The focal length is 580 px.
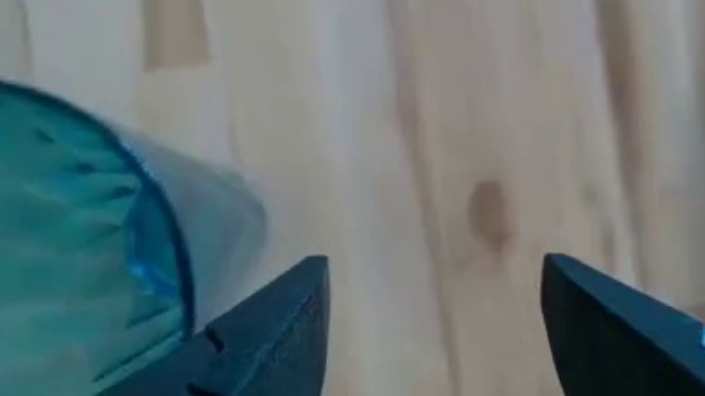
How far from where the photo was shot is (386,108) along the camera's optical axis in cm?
27.1

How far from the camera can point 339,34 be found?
0.271 metres

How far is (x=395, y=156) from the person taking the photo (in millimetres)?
272

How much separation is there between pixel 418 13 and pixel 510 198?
97 mm

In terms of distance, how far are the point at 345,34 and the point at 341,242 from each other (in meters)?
0.097

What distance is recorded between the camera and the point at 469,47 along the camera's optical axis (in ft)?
0.882

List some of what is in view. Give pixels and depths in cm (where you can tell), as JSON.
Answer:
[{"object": "wooden table", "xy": [397, 68], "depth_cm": 27.0}, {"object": "teal cup", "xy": [2, 249]}]

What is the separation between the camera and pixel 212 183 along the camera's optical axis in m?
0.276

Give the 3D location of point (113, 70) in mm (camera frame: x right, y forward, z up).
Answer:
(-111, 275, 59)

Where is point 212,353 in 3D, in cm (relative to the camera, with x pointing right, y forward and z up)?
(-1.6, 6.9, -1.8)

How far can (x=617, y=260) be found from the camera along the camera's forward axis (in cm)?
27.1

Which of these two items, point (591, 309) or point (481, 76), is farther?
point (481, 76)

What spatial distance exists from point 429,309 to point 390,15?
0.139 meters

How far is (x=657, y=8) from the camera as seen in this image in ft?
0.869

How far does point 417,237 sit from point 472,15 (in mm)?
108

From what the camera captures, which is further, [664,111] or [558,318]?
[664,111]

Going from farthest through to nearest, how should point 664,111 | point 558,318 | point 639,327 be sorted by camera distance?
point 664,111, point 558,318, point 639,327

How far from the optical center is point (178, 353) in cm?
6.9
